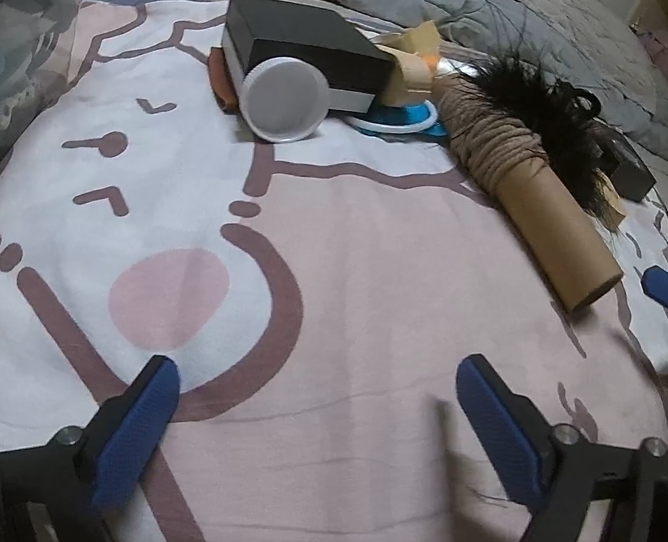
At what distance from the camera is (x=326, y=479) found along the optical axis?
0.317 ft

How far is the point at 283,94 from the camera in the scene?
18.2 centimetres

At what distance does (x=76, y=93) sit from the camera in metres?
0.189

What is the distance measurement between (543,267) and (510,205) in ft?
0.148

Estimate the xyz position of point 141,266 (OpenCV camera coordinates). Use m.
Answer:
(-0.074, -0.001, 0.125)

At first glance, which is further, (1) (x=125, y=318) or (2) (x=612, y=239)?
(2) (x=612, y=239)

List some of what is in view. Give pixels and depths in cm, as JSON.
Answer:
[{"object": "blue plate", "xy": [402, 119], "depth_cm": 23.6}, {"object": "white cup", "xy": [284, 98], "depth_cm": 18.4}, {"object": "black box", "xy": [302, 45], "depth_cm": 17.8}, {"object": "cardboard tube", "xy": [549, 216], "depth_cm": 18.4}, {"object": "bed", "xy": [320, 316], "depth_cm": 13.3}]

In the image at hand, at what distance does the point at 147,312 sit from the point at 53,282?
4.3cm

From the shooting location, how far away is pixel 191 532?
7.6 cm

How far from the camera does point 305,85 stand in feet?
0.600

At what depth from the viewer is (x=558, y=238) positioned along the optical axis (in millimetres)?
179

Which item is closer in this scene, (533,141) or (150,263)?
(150,263)

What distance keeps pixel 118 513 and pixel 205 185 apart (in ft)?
0.466

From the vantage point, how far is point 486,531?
0.092 metres

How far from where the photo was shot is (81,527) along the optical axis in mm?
40

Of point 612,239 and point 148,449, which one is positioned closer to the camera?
point 148,449

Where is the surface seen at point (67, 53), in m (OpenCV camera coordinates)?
(-0.202, -0.166, 0.181)

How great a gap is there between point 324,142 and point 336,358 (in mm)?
135
